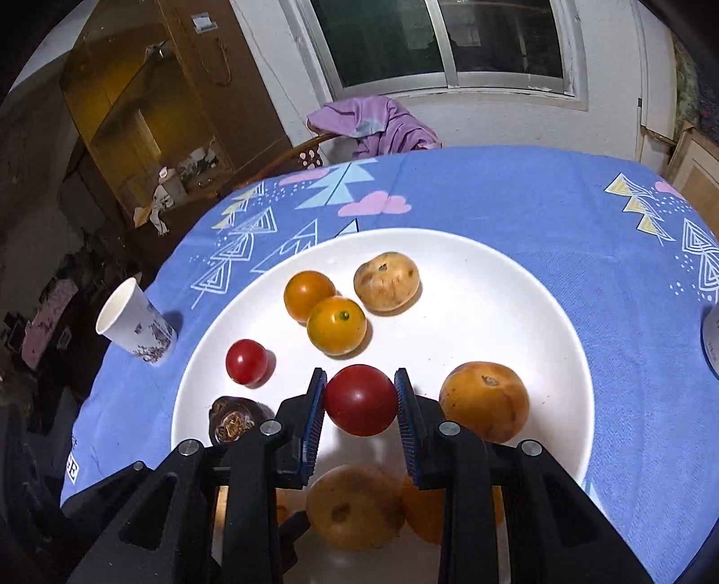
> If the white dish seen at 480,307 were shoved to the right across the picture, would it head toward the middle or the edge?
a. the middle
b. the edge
b.
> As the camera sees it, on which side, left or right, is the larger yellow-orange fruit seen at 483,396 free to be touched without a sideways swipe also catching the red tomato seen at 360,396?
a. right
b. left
a.
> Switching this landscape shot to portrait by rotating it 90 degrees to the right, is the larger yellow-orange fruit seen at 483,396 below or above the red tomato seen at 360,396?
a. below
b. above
a.
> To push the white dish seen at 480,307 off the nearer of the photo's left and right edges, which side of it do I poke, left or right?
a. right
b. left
b.
